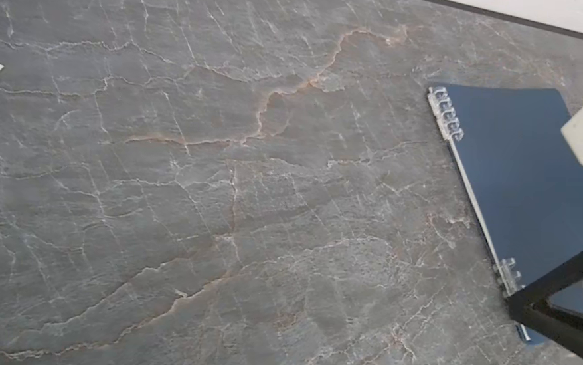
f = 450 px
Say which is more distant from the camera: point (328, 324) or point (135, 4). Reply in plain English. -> Point (135, 4) is farther.
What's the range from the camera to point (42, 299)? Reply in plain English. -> Its depth is about 218mm.
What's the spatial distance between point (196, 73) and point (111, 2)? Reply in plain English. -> Approximately 67mm.
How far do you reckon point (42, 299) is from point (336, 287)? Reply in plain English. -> roughly 148mm
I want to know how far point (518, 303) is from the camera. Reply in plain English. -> Approximately 264mm.
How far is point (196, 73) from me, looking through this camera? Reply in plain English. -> I'd estimate 316mm.
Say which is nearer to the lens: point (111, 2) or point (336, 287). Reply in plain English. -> That would be point (336, 287).
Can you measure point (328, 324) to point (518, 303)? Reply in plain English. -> approx 127mm
